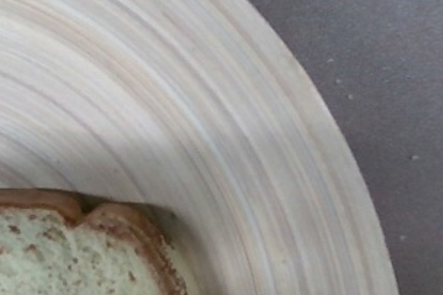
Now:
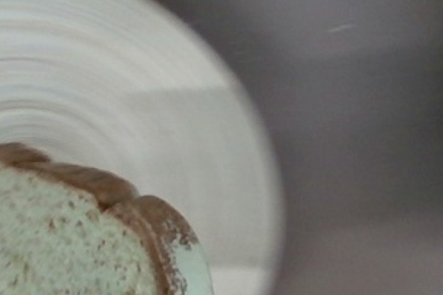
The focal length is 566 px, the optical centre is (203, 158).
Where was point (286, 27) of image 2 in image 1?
[418, 38]
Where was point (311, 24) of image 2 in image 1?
out of view
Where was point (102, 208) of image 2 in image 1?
moved
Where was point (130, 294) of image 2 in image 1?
moved
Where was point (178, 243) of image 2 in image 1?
moved
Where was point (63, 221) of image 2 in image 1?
moved
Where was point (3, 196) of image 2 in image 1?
moved
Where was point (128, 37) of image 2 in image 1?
[107, 13]
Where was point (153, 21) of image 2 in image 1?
out of view
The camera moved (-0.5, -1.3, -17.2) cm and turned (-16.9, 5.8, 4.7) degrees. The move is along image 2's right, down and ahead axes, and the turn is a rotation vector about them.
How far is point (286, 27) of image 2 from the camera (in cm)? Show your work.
Same point in image 1: (418, 38)
Lens distortion: small
With the camera's turn undone = (418, 38) rotated by (16.9, -5.8, -4.7) degrees = (357, -164)
Disparity in y = -164 - 27 = -191 px
Pixels from centre = -164 - 158 = -322 px
Depth = (focal length * move down - pixels from centre * move ahead) / disparity = (566 * (-1.3) - (-322) * (-17.2)) / (-191) = (-735.8 - 5538.4) / (-191) = -6274.2 / (-191) = 32.8 cm
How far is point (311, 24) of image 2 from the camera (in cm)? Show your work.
Same point in image 1: out of view, so can't triangulate
Estimated depth: about 32.9 cm
